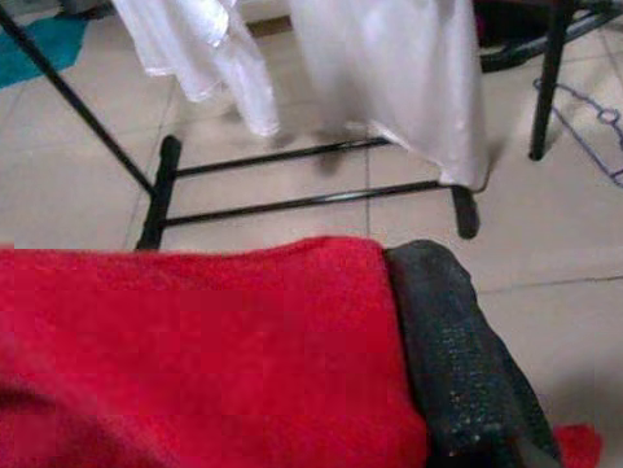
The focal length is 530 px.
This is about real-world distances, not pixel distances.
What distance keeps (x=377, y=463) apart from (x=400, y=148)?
41.15 inches

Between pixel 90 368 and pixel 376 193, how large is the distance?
3.191ft

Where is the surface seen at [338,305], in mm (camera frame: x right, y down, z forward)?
(4, 9, 66)

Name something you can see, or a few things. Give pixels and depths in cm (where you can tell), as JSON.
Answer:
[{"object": "loose hanger", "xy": [587, 125]}, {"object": "red cloth", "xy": [165, 371], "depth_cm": 7.0}]

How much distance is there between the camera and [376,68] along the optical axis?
2.824 feet

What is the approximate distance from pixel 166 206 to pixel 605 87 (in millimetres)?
948

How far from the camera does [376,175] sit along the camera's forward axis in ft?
3.465

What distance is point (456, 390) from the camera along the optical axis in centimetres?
6.2

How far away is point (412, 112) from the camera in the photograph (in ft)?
2.896

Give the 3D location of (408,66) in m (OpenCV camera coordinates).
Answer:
(0.150, -0.258, 0.793)

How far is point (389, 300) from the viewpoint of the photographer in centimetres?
7.0

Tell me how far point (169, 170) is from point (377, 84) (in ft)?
1.745

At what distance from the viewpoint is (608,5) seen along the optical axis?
1045 millimetres

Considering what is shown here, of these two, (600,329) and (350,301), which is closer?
(350,301)

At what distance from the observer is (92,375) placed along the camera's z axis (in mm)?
67

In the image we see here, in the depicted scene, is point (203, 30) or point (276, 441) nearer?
point (276, 441)

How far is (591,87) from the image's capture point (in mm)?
1024

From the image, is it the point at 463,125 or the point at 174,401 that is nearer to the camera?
the point at 174,401
